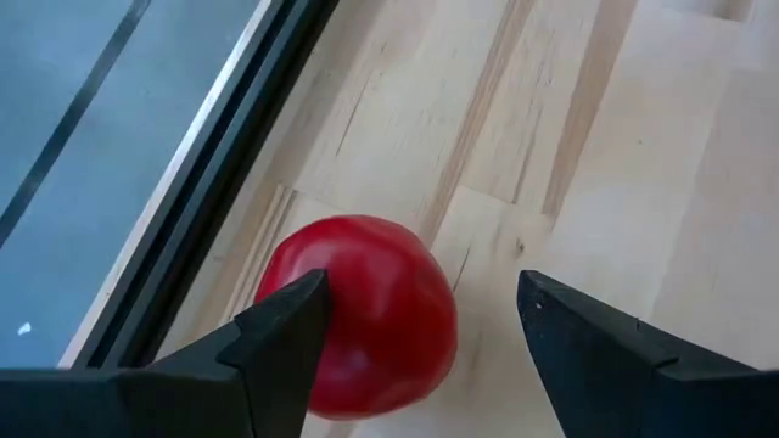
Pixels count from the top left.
The red tomato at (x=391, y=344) - right of the hand or not? -> no
